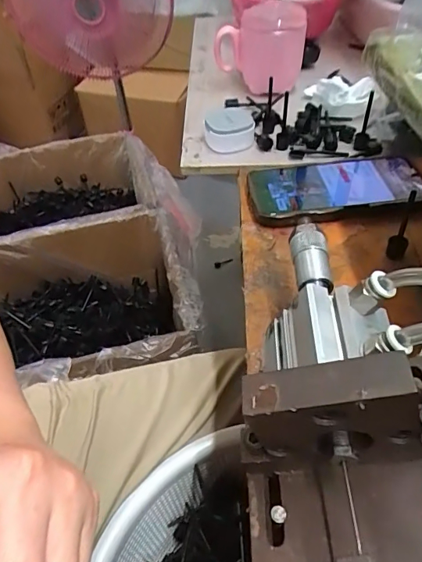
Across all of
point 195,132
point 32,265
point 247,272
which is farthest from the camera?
point 32,265

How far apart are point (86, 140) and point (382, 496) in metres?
1.04

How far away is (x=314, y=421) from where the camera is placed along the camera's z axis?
191 millimetres

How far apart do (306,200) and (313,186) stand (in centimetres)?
2.3

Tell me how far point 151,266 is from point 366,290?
29.05 inches

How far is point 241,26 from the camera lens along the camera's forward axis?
53.0 cm

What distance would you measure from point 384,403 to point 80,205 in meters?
0.96

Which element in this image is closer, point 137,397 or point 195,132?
point 137,397

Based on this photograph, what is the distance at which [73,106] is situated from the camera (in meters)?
1.69

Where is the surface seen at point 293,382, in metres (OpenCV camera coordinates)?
(0.036, 0.044, 0.191)

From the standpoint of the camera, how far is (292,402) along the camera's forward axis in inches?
7.23

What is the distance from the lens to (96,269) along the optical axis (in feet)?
2.87

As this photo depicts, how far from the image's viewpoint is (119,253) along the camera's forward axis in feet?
2.81

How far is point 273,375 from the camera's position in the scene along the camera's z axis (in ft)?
0.64

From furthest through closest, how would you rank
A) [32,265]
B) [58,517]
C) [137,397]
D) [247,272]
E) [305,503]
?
[32,265] → [137,397] → [247,272] → [305,503] → [58,517]

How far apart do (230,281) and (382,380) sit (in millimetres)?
1150

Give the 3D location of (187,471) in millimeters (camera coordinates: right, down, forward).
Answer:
(-24, 192, 448)

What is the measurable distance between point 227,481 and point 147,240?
507 mm

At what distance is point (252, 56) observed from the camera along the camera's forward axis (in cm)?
57.2

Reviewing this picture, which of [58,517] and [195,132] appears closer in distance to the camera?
[58,517]

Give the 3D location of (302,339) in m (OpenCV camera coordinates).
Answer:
(0.048, 0.031, 0.231)

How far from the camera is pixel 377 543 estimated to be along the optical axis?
0.20 m
